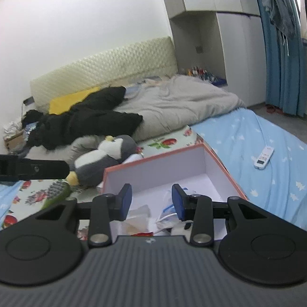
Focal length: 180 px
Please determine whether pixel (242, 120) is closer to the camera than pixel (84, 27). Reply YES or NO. YES
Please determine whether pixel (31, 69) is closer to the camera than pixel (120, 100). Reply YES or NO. NO
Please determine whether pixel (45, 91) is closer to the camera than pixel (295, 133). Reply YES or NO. NO
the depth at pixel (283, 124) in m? 1.63 meters
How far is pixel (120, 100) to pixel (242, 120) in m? 0.74 meters
